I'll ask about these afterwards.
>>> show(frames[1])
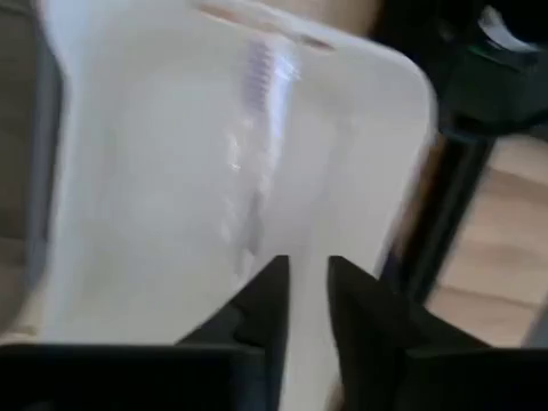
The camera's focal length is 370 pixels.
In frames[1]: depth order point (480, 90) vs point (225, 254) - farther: point (225, 254)
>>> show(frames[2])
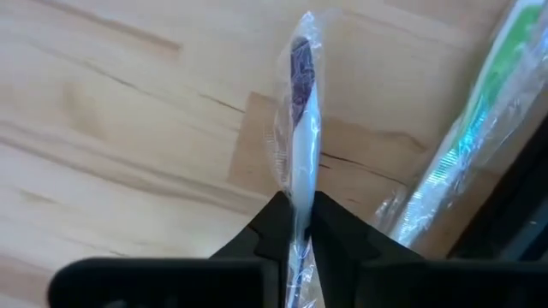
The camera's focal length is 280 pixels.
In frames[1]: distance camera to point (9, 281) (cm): 22
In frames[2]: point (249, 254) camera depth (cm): 6
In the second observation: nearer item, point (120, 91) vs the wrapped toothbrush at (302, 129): wrapped toothbrush at (302, 129)
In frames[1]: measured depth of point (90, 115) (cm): 20
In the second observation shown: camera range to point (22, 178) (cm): 14
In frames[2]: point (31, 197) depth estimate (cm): 15
